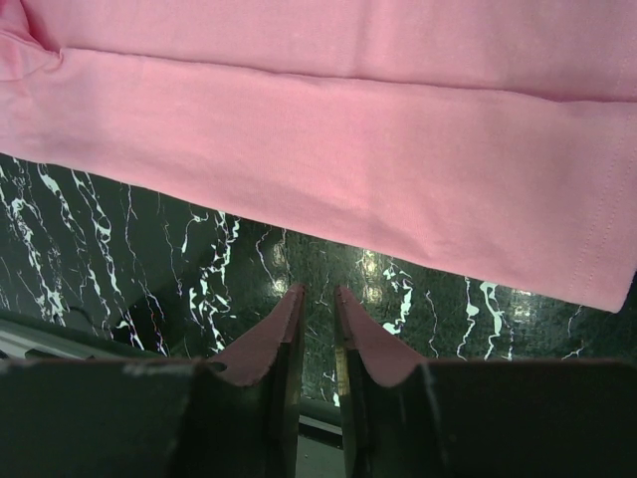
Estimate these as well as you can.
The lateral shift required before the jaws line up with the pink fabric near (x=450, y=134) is 0.069 metres right.
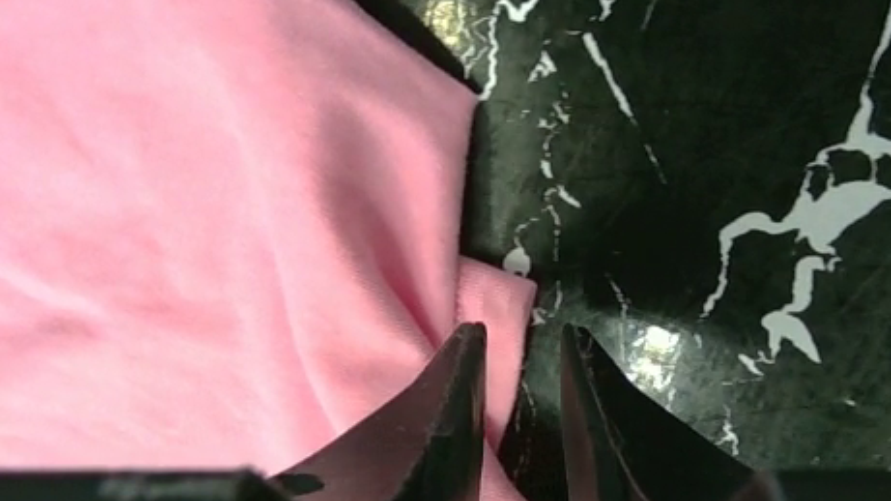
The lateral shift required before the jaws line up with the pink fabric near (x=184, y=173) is 0.078 metres left.
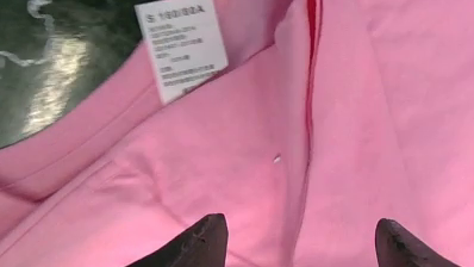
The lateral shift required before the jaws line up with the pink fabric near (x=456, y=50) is 0.076 metres right.
